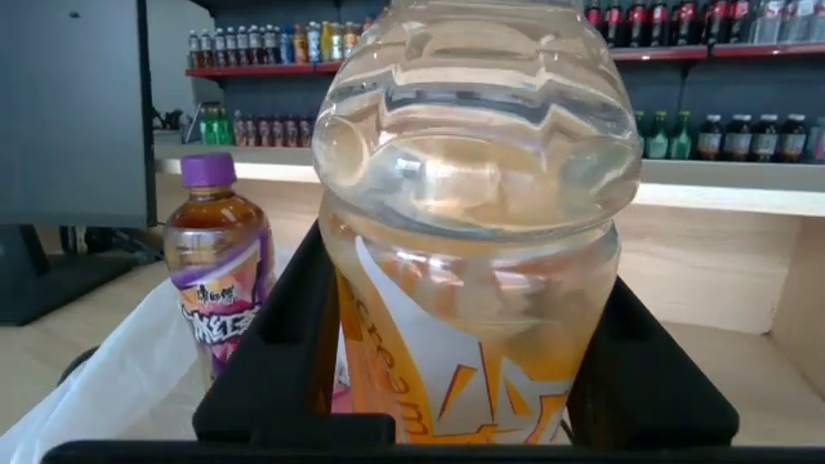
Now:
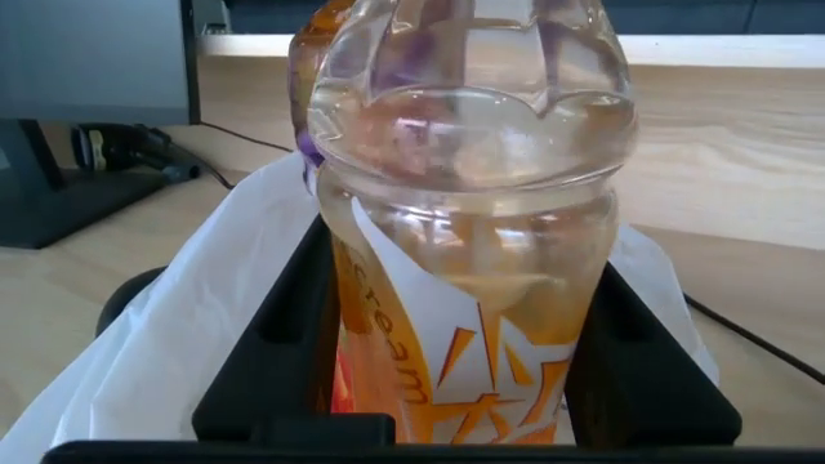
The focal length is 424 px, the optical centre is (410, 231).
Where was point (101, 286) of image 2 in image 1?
[65, 356]
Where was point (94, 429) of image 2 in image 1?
[28, 445]
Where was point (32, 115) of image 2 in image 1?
[27, 220]
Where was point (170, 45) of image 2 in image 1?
[131, 171]
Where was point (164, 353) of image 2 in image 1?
[80, 400]
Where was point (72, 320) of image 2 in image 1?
[39, 383]
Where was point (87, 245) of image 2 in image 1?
[60, 322]
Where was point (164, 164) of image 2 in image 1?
[135, 249]
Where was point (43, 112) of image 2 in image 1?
[35, 218]
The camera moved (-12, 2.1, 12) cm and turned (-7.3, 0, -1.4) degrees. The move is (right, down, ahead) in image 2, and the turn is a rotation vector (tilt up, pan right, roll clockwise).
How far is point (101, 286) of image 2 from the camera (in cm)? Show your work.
Match in image 1: (65, 356)
Lens distortion: small
Without the rotation = (65, 356) rotated by (7.3, 0, 1.4) degrees = (72, 291)
Parallax in x = 72 - 101 = -29 px
Pixels from centre = 72 - 410 = -338 px
Depth = (focal length * move right - pixels from centre * move ahead) / parallax = (424 * (-12) - (-338) * 12) / (-29) = (-5088 - (-4056)) / (-29) = -1032 / (-29) = 35.6 cm
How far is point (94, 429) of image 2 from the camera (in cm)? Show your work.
Match in image 1: (28, 445)
Lens distortion: small
Without the rotation = (28, 445) rotated by (7.3, 0, 1.4) degrees = (44, 372)
Parallax in y = 372 - 429 = -57 px
Pixels from centre = 372 - 231 = 141 px
Depth = (focal length * move down - pixels from centre * move ahead) / parallax = (424 * 2.1 - 141 * 12) / (-57) = (890.4 - 1692) / (-57) = -801.6 / (-57) = 14.1 cm
